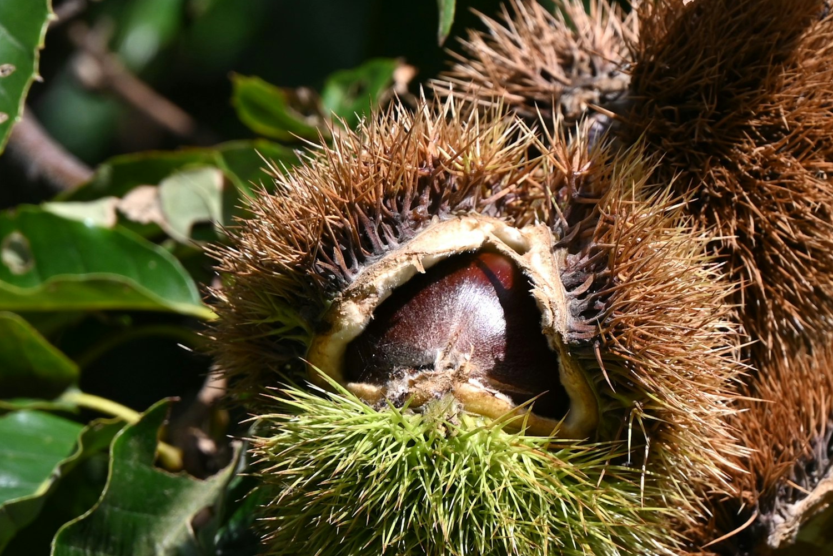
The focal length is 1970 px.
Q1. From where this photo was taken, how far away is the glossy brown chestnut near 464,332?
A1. Roughly 23.8 cm.

